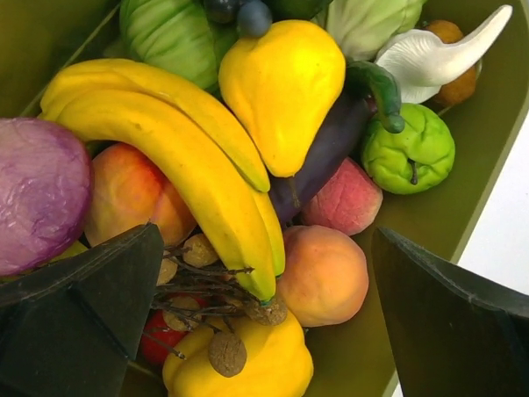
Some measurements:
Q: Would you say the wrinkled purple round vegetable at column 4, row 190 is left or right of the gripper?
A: Left
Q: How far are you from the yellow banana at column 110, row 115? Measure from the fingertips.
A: 4.1 in
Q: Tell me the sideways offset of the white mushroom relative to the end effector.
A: 4.2 in right
